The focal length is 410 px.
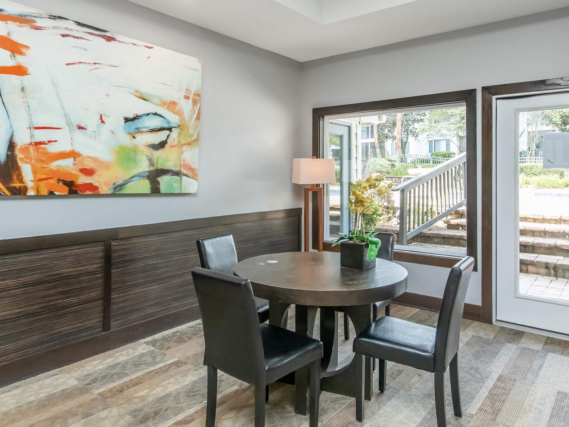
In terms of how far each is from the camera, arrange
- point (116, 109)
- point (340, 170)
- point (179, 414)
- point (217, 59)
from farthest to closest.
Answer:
1. point (340, 170)
2. point (217, 59)
3. point (116, 109)
4. point (179, 414)

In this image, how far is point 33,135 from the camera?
253 cm

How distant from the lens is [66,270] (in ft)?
9.04

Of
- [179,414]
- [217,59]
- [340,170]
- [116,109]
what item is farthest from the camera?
[340,170]

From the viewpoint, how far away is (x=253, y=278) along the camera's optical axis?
7.29 ft

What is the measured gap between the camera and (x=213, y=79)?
3804 millimetres

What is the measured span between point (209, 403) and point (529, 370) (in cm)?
216

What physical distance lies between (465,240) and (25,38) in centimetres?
384

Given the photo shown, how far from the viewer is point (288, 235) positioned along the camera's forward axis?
479 centimetres

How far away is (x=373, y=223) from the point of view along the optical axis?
274 cm

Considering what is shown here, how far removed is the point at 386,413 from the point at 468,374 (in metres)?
0.79

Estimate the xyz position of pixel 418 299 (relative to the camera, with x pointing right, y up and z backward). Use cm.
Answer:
(134, -86, -416)

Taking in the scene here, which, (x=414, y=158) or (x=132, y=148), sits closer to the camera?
(x=132, y=148)

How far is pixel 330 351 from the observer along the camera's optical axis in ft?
7.94

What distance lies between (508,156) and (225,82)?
2637 millimetres

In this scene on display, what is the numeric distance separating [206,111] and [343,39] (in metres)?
1.49

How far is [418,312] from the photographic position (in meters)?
4.03

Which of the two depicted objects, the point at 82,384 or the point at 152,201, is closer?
the point at 82,384

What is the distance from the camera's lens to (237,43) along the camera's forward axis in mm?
4050

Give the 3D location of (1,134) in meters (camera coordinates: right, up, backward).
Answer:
(-1.67, 0.46, -2.38)

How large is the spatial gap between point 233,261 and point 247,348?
1267mm

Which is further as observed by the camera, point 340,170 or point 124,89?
point 340,170

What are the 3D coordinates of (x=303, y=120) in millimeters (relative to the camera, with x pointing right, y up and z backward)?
(222, 1114, -4966)
